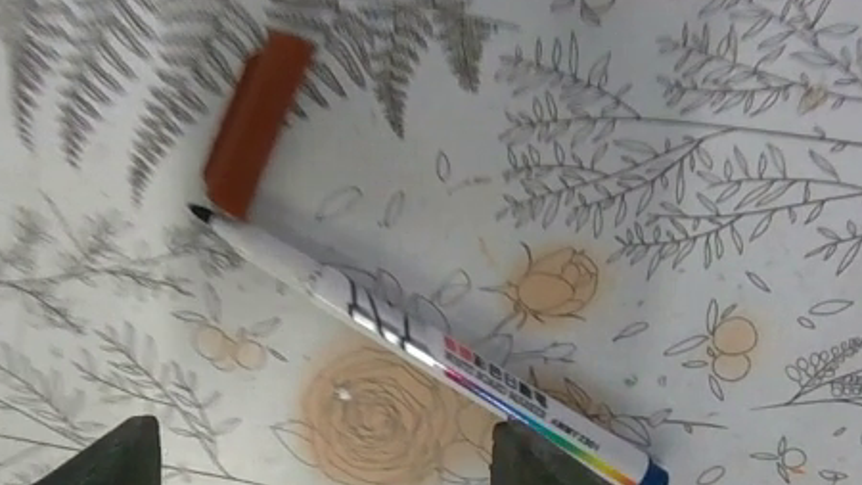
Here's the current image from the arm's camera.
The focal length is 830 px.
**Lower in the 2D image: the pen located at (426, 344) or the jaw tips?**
the jaw tips

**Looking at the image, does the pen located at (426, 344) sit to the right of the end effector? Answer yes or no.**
yes

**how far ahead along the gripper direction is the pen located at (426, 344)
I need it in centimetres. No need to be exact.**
4 centimetres

